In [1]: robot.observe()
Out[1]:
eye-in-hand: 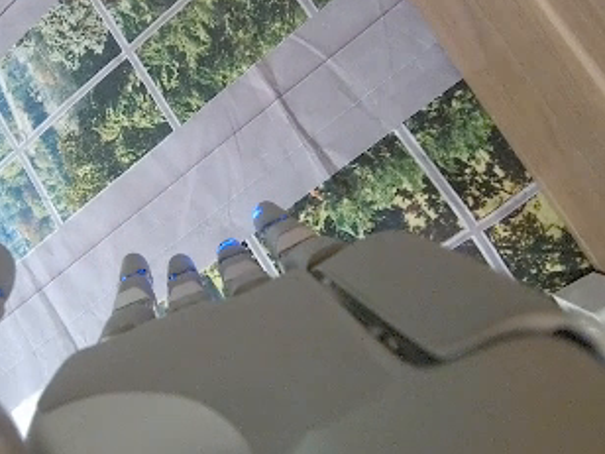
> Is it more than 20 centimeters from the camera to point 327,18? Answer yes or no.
yes
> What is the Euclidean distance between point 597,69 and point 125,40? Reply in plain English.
Approximately 44.9 centimeters.
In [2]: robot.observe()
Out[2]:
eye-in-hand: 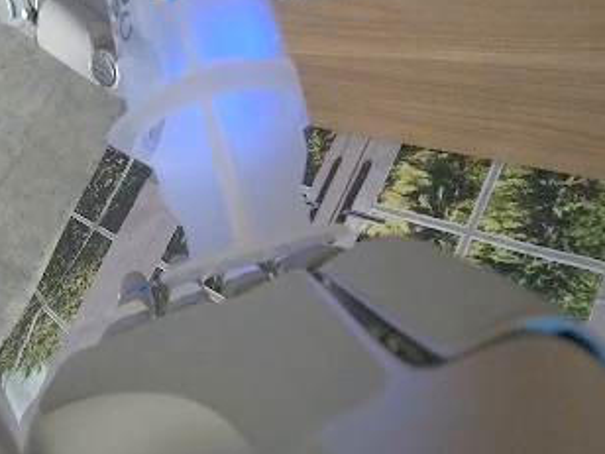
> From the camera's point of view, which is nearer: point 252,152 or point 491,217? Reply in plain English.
Point 252,152 is closer.
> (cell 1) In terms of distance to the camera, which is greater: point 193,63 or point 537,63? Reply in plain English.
Point 193,63 is the more distant one.
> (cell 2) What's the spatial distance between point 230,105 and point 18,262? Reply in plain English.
About 104.2 centimeters, straight-line.
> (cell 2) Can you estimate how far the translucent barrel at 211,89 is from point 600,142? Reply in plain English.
49.0 centimeters or so.
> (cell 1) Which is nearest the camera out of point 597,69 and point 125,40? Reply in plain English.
Point 597,69 is nearer the lens.
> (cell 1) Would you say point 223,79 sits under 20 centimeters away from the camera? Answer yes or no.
no
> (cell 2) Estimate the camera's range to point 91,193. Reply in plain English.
Approximately 99.3 centimeters.
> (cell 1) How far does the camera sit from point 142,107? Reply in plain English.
Point 142,107 sits about 51.2 centimeters away.
